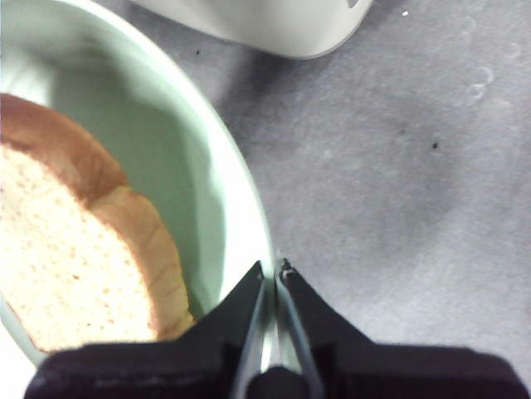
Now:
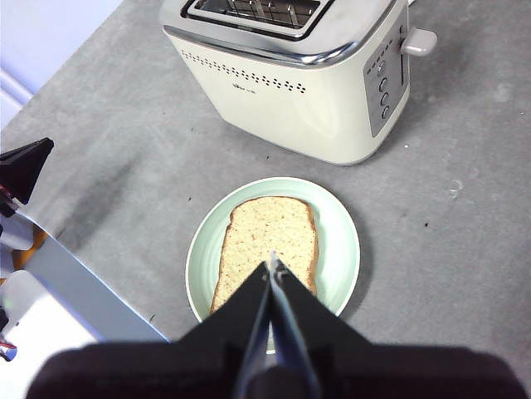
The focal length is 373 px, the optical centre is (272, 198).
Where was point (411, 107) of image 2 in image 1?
out of view
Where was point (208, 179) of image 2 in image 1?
hidden
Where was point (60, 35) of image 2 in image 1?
out of view
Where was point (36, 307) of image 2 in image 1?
out of view
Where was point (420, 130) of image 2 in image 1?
out of view
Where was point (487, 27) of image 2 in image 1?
out of view
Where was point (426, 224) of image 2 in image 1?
[434, 145]
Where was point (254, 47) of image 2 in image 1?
out of view
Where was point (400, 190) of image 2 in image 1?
[395, 92]
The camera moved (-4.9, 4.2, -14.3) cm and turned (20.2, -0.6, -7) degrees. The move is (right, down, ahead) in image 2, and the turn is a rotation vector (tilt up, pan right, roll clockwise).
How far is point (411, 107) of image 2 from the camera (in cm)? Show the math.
In image 1: out of view, so can't triangulate
Estimated depth ≈ 47.6 cm
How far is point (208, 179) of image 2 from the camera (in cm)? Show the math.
In image 1: hidden, so can't triangulate
Estimated depth ≈ 52.7 cm
